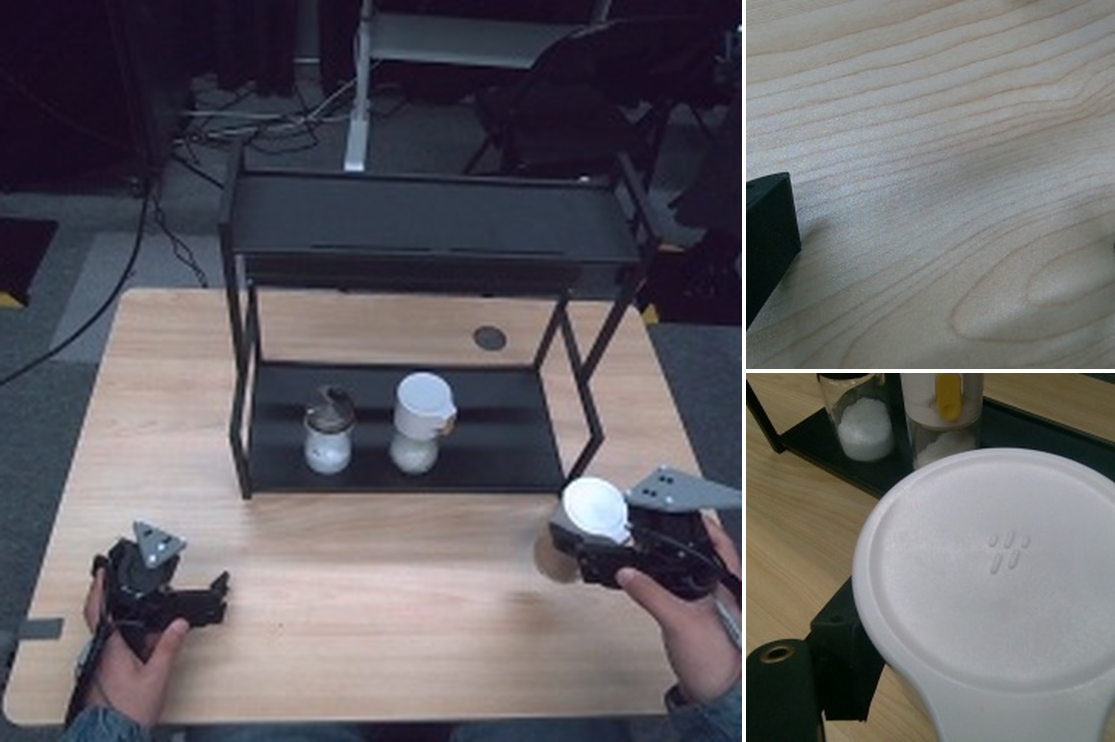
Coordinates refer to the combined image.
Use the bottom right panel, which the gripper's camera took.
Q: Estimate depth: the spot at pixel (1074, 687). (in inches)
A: 2.1 in
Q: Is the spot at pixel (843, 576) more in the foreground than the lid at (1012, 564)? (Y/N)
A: N
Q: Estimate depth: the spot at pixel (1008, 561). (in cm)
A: 6.8 cm
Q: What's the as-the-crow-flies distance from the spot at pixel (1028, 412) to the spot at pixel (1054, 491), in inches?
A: 14.0 in
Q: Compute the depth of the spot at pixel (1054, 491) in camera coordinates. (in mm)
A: 75 mm
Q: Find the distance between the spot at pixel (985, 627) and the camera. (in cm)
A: 6.1 cm
